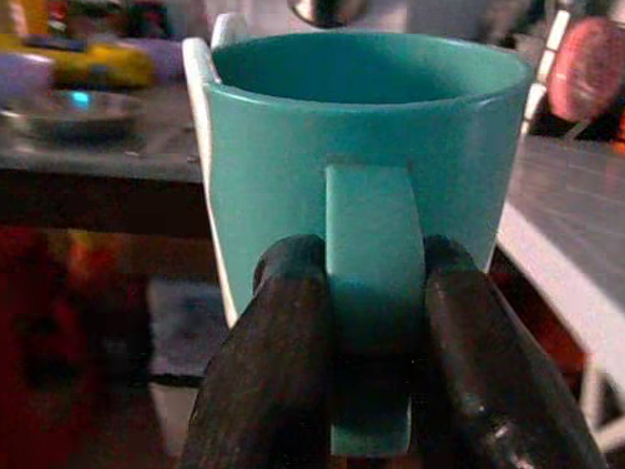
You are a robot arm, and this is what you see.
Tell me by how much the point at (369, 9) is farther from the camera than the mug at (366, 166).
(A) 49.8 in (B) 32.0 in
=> B
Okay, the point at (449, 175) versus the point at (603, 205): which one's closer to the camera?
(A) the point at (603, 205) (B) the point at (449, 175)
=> B
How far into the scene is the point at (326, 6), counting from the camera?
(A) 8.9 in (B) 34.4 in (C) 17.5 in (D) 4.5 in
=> B
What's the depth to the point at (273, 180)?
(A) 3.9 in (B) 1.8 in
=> A
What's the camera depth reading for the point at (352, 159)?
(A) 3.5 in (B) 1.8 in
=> A
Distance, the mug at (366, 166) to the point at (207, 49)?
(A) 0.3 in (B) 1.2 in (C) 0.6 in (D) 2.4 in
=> D
